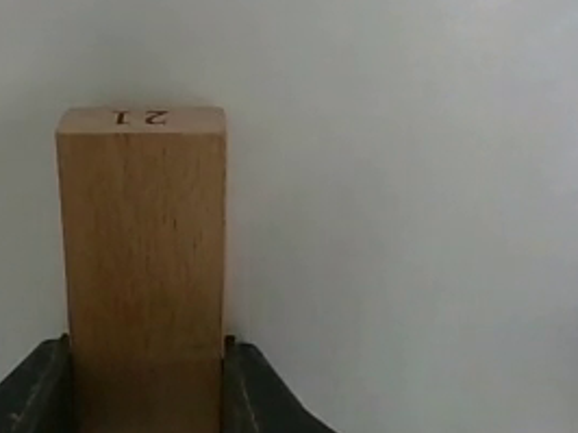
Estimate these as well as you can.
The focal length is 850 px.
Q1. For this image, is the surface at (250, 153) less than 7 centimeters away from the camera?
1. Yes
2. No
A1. 2.

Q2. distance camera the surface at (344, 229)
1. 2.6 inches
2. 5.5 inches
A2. 2.

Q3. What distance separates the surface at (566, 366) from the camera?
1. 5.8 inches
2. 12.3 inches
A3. 1.

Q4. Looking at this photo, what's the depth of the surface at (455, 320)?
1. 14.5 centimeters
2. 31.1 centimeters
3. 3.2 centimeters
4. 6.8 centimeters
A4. 1.

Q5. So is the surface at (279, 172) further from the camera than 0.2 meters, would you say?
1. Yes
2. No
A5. 2.

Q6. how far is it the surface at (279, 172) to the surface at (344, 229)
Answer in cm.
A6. 1.4 centimeters

